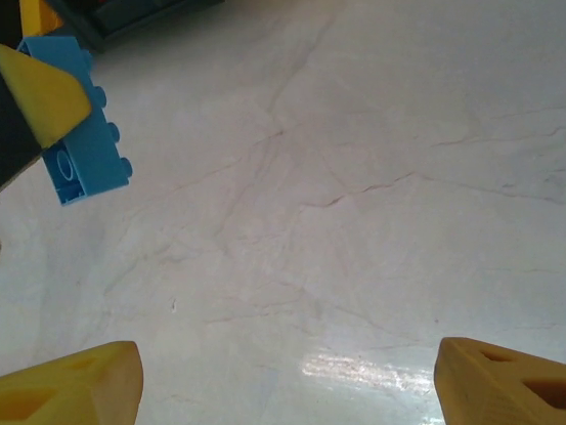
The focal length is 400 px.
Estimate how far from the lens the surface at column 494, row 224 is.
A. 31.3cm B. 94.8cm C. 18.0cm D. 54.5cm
C

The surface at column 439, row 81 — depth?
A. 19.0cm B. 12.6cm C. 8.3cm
A

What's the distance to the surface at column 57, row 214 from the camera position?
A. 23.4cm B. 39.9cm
B

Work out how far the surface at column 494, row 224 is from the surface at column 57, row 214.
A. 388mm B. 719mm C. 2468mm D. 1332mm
A

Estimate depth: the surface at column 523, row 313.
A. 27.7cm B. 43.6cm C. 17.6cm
C

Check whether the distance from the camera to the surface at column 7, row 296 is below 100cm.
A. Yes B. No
A

